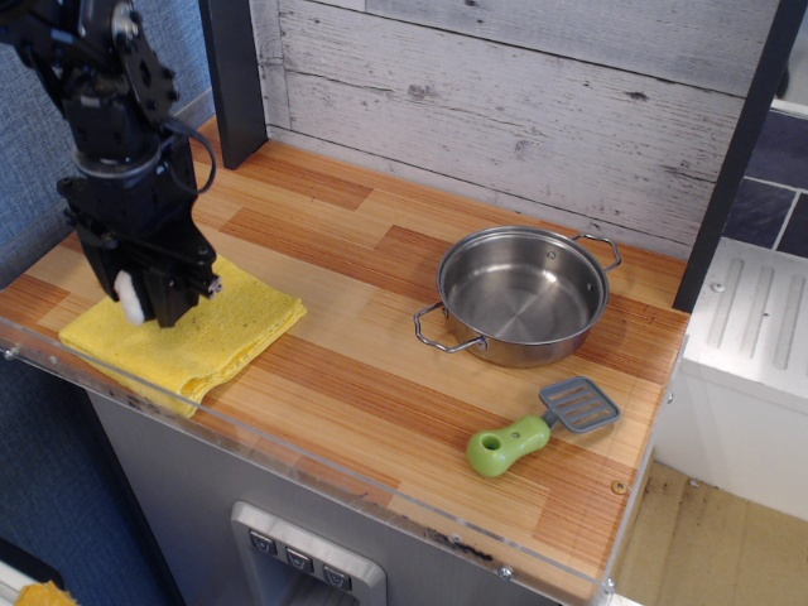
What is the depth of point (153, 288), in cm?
40.6
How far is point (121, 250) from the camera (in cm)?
41.8
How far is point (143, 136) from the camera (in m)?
0.359
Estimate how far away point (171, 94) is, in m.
0.368
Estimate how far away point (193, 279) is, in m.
0.398
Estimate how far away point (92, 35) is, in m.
0.286
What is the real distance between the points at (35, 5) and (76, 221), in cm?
20.1
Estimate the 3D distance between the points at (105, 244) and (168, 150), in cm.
7.2
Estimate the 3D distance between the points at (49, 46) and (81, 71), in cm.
6.0
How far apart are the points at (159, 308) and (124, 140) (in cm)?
10.6
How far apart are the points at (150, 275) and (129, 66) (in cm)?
11.8
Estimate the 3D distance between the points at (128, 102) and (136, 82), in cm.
1.6
